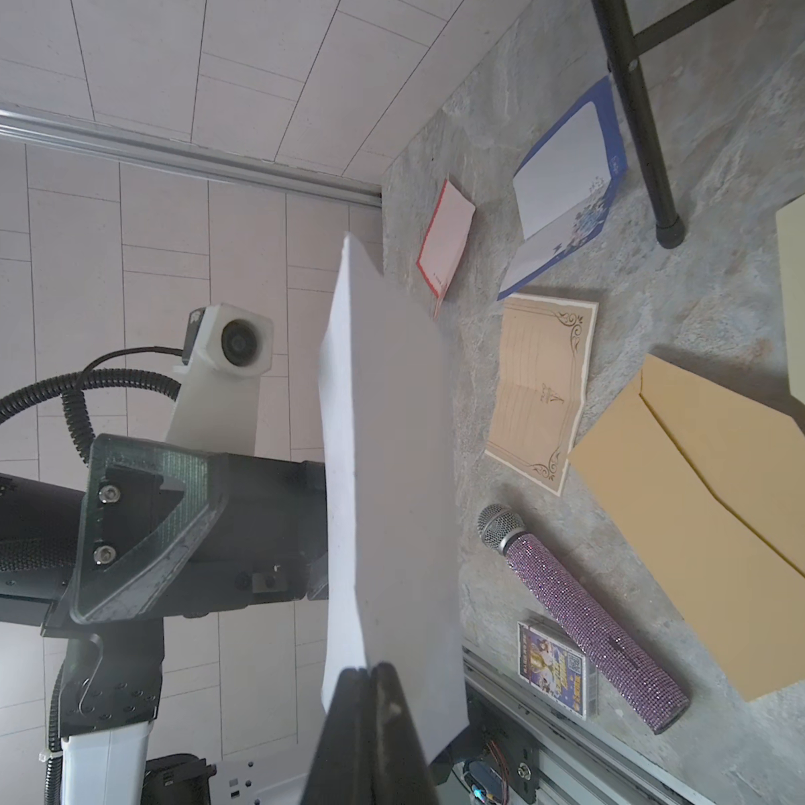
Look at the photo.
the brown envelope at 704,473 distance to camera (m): 0.351
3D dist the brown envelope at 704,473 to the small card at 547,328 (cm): 19.4
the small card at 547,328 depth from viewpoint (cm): 47.5
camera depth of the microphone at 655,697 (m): 0.361
